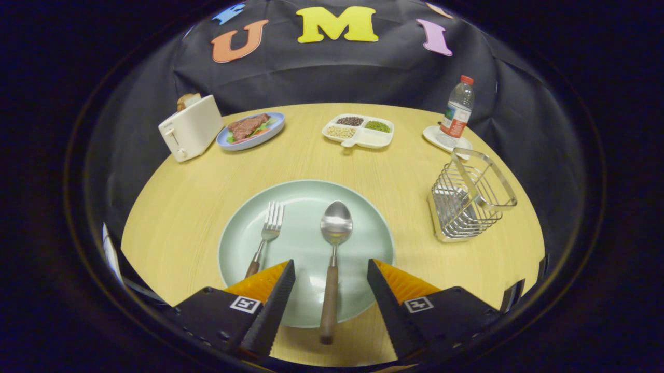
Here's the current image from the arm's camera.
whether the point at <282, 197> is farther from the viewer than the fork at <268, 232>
Yes

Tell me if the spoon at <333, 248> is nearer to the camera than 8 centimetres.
No

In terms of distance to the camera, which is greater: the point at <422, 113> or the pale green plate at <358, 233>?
The point at <422, 113> lies farther out.

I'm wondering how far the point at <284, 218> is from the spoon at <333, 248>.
About 8 centimetres apart.

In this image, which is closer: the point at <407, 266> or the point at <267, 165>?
the point at <407, 266>

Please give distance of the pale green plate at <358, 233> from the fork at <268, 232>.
Approximately 11 centimetres.

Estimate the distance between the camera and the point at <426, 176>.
28 centimetres from the camera.

